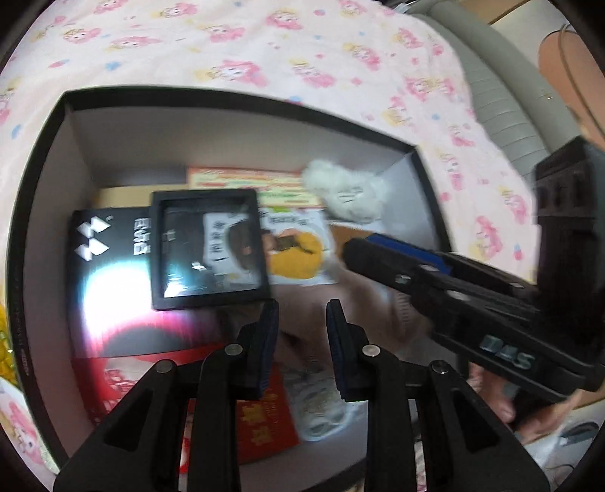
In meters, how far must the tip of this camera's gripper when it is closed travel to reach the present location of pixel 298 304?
0.012

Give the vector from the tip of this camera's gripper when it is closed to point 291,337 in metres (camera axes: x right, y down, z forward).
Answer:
(-0.005, 0.022, 0.008)

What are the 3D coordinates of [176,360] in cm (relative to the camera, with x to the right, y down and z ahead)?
(-7.2, 6.6, 11.0)

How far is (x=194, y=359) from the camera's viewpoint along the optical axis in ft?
0.378

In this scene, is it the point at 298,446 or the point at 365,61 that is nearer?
the point at 298,446

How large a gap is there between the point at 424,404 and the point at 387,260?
0.070 metres

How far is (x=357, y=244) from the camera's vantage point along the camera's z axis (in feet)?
0.402

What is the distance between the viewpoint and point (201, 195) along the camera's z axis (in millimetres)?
137

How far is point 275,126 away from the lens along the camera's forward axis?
5.72 inches

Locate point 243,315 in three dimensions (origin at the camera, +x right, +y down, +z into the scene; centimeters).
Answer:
(-3.6, 4.3, 13.9)

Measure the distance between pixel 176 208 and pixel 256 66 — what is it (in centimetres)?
28.2

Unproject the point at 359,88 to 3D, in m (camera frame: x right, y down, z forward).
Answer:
(0.113, -0.307, 0.363)

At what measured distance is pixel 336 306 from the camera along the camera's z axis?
0.351 feet

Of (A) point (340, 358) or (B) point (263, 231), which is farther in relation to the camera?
(B) point (263, 231)

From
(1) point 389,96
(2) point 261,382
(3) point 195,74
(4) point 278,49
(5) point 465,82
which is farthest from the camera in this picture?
(5) point 465,82

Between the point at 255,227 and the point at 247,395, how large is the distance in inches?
4.13

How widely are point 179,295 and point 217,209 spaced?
0.203ft

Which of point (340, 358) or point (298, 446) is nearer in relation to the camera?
point (340, 358)

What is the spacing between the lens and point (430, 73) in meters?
0.431

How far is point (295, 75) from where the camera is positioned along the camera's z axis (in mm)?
304

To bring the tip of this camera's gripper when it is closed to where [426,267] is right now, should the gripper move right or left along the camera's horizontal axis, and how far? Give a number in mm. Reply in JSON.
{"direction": "right", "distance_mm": 59}

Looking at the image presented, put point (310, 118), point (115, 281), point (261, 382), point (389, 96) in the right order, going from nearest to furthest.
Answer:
point (261, 382) → point (115, 281) → point (310, 118) → point (389, 96)

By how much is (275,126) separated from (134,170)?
0.382ft

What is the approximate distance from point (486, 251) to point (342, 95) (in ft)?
1.234

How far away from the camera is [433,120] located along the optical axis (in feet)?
1.328

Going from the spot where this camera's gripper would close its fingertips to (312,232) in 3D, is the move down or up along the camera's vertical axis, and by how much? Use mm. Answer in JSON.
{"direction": "up", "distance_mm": 46}

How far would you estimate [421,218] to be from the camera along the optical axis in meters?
0.206
